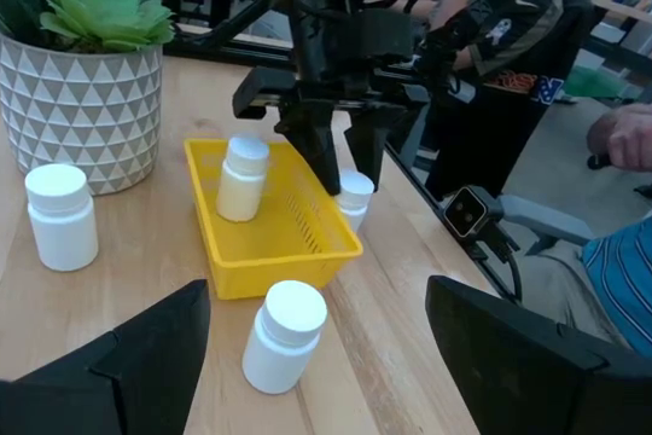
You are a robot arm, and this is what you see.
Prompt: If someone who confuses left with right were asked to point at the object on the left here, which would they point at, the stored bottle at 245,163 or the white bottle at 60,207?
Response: the stored bottle

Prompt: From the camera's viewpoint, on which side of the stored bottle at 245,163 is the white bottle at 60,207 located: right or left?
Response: left

